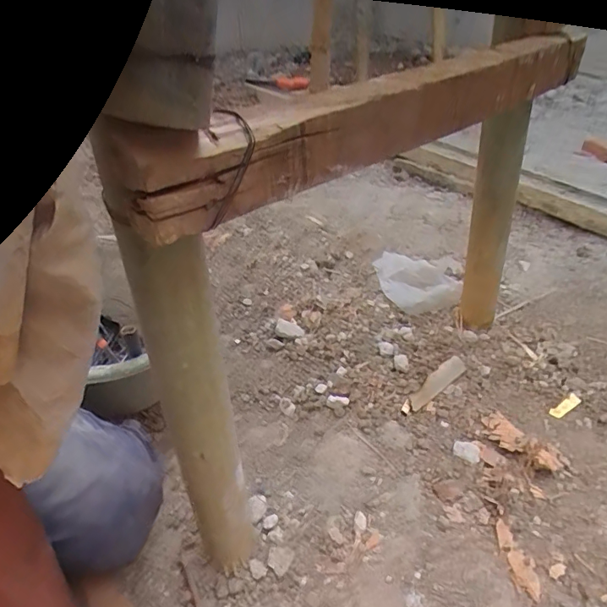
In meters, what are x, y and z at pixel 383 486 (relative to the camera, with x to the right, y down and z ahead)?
(0.099, 0.227, 0.586)

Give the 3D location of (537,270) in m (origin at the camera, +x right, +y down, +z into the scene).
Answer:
(0.473, -0.066, 0.957)

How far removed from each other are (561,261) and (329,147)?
2.712 ft

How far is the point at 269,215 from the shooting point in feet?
3.56

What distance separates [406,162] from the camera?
4.265ft

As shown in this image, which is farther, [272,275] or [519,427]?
[272,275]

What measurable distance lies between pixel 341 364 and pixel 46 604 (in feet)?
1.60

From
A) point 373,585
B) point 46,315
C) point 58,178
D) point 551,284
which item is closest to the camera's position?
point 58,178

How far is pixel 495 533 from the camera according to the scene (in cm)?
53.8

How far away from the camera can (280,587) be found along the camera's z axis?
1.638 feet

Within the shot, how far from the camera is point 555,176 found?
43.46 inches

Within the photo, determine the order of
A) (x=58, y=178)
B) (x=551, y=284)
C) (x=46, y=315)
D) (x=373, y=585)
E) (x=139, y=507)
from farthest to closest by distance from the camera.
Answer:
(x=551, y=284) → (x=373, y=585) → (x=139, y=507) → (x=46, y=315) → (x=58, y=178)

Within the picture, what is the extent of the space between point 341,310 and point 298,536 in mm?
410

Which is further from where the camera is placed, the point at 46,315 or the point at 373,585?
the point at 373,585

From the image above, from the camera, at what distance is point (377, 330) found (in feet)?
2.66

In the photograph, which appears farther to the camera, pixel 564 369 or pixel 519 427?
pixel 564 369

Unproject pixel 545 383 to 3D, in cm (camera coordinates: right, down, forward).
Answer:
(36.0, 11.9, 70.4)

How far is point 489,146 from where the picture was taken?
0.60 m

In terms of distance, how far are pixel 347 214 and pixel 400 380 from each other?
49.9cm

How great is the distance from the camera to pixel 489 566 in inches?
20.05

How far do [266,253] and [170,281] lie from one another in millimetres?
667

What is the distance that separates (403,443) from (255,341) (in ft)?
0.95

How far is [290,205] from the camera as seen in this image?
1137 mm
